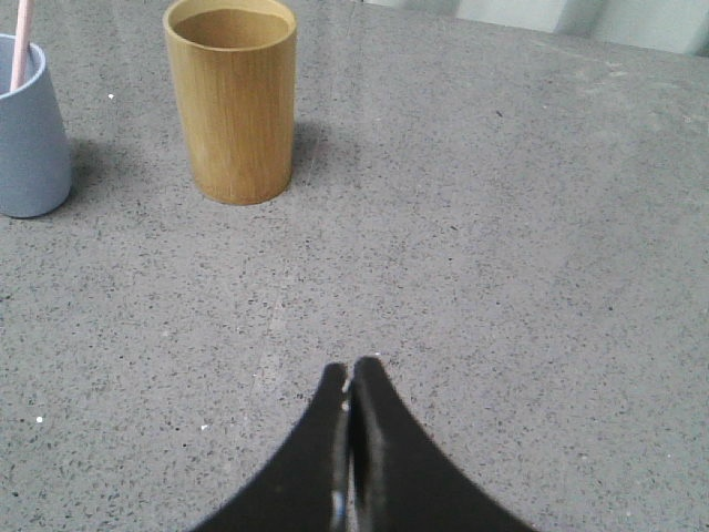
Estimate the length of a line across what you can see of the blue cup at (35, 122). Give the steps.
Actual span ≈ 11.4 cm
Edges: (35, 45), (35, 215)
Span in the image = 215 - 45 = 170 px
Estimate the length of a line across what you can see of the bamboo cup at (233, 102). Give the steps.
Actual span ≈ 7.7 cm
Edges: (177, 102), (293, 102)
Span in the image = 293 - 177 = 116 px
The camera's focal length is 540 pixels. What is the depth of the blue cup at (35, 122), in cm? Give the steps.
Distance from the camera = focal length × actual span / span in the image = 540 × 11.4 / 170 = 36.2 cm
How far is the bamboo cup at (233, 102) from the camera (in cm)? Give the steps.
Distance from the camera = focal length × actual span / span in the image = 540 × 7.7 / 116 = 35.8 cm
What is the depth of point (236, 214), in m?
0.412
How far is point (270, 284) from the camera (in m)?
0.373
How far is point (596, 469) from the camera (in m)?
0.312
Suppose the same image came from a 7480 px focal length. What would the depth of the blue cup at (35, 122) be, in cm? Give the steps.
Distance from the camera = focal length × actual span / span in the image = 7480 × 11.4 / 170 = 501.6 cm
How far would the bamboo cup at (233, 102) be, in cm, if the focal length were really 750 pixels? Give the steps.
Distance from the camera = focal length × actual span / span in the image = 750 × 7.7 / 116 = 49.8 cm
